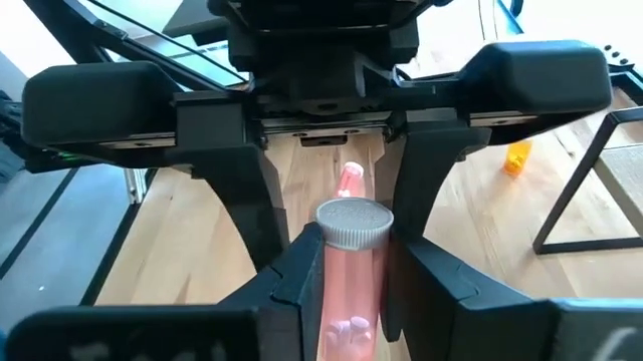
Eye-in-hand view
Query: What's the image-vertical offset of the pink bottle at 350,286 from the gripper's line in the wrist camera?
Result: down 1.1 cm
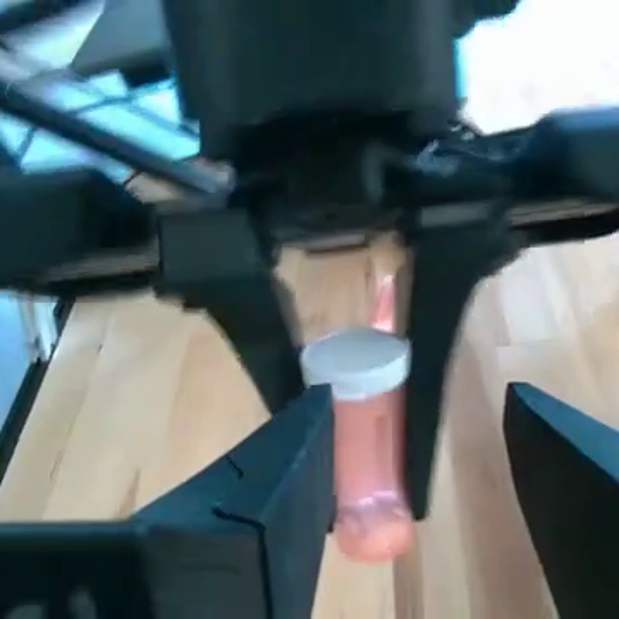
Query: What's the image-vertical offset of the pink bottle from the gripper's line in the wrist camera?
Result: down 2.2 cm
